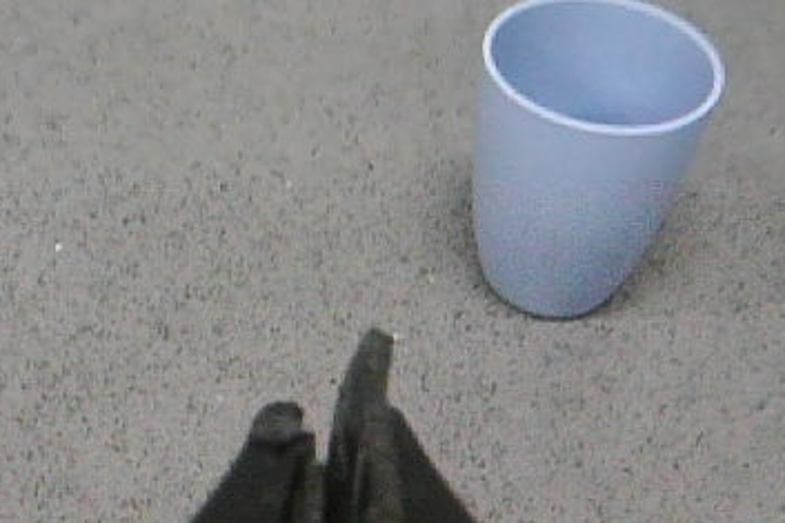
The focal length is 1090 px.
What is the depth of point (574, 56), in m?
0.40
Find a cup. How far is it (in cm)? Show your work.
Pixel: (599, 96)
Edge pixels: (479, 107), (675, 197)
Apparent size = √((675 - 479)² + (197 - 107)²) = 216 px
Physical size ≈ 7.3 cm
Distance from the camera = focal length × physical size / apparent size = 1090 × 7.3 / 216 = 36.8 cm
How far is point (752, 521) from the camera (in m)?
0.36
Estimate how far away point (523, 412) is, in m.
0.39
